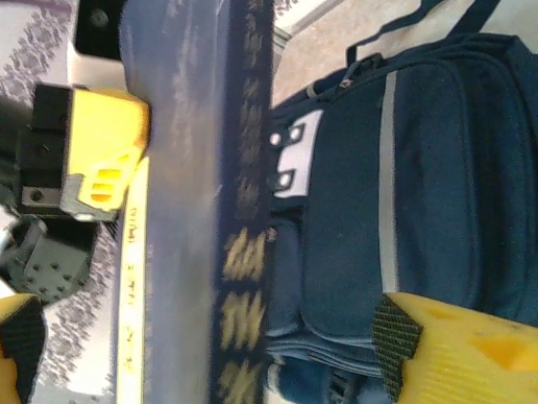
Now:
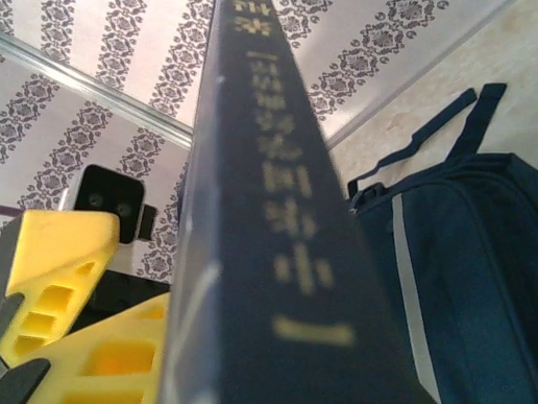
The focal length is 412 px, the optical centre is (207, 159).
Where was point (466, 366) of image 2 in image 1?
[421, 230]
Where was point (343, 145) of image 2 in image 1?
[348, 3]
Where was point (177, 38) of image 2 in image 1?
out of view
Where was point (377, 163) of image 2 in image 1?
[380, 28]
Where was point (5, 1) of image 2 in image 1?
out of view
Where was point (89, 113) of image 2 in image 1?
out of view
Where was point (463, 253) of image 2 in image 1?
[442, 134]
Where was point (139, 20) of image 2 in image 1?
out of view
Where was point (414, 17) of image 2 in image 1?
out of view
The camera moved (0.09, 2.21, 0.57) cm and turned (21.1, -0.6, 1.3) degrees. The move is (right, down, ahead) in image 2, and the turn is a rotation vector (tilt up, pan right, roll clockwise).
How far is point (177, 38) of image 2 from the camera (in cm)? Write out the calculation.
Same point in image 1: out of view, so can't triangulate
Depth by eye ≈ 77.4 cm
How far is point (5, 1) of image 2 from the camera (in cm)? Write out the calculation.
Same point in image 1: out of view, so can't triangulate
Depth by eye ≈ 85.1 cm
